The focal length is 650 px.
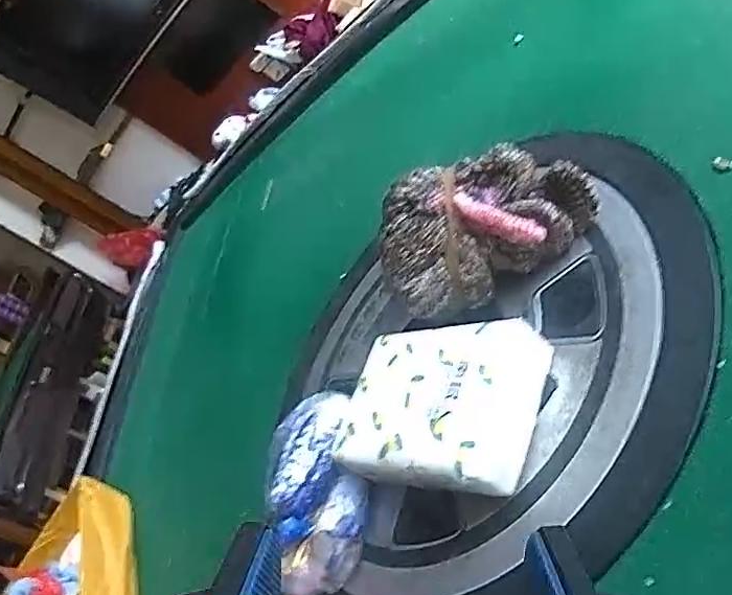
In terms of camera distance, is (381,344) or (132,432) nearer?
(381,344)

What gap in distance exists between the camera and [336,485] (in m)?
0.24

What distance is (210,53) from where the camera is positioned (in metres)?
2.43

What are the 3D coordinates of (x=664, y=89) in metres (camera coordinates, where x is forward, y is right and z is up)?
(0.229, 0.116, 0.086)

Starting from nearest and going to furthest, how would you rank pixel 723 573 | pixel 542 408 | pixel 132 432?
pixel 723 573
pixel 542 408
pixel 132 432

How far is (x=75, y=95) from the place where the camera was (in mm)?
2481

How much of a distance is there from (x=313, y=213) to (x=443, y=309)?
0.23 metres

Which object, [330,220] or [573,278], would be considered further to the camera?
[330,220]

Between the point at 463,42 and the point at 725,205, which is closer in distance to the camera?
the point at 725,205

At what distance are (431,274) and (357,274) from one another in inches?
4.70

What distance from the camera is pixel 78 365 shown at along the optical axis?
195.7 centimetres

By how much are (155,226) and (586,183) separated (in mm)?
2950

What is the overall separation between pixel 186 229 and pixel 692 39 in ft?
1.96

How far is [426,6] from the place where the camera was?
501mm

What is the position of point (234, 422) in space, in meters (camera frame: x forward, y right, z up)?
(0.374, -0.078, -0.073)

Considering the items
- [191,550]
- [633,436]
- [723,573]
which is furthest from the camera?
[191,550]

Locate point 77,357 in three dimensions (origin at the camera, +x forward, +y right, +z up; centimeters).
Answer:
(194.5, -93.3, -16.8)

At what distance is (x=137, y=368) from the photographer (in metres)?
0.60

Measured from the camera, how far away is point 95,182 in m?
2.96

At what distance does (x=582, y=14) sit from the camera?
12.07 inches

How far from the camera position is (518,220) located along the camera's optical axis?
0.703ft

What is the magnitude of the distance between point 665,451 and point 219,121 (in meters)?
2.74

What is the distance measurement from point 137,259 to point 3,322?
1.16 m
